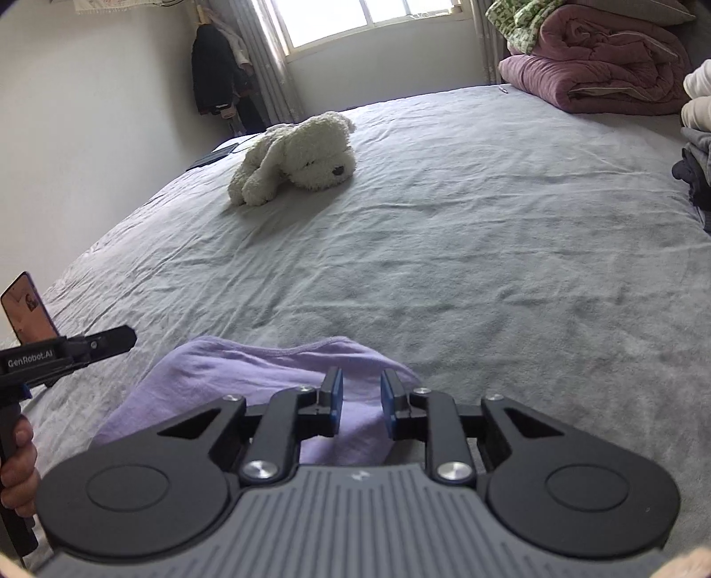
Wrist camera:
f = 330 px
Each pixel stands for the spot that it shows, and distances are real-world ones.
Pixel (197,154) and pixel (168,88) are 0.58 m apart.
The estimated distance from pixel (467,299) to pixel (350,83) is 2.44 m.
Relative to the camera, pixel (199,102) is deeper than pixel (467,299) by 1.72 m.
